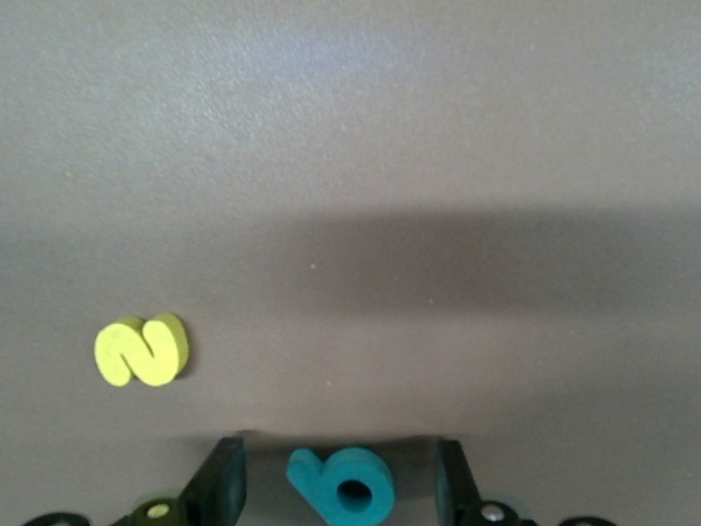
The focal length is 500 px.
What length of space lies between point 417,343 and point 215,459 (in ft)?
0.22

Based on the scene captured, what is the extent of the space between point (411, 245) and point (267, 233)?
0.04m

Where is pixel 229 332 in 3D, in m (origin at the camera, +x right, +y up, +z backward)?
(-0.036, -0.021, -0.151)

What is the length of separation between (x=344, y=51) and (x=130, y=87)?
0.194ft

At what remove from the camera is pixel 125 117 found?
0.468 feet

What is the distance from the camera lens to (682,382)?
14.3 cm

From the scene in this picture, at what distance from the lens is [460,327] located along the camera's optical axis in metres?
0.14

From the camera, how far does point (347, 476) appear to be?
0.15 metres

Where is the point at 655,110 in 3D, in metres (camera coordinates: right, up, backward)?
(0.082, 0.041, -0.132)

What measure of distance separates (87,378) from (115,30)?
0.333ft

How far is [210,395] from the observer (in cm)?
15.5

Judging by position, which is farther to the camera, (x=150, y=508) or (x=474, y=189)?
(x=474, y=189)

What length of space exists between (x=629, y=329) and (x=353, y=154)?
0.311 ft

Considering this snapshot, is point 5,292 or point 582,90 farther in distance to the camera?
point 5,292

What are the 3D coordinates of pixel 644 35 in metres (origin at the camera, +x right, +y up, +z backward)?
(0.077, 0.060, -0.129)

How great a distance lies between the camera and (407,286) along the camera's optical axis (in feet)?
0.47

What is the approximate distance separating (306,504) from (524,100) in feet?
0.46

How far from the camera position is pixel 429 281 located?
0.472ft

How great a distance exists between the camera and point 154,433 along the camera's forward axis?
6.25 inches

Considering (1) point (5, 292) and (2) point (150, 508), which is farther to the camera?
(1) point (5, 292)

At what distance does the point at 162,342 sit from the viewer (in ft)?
0.47
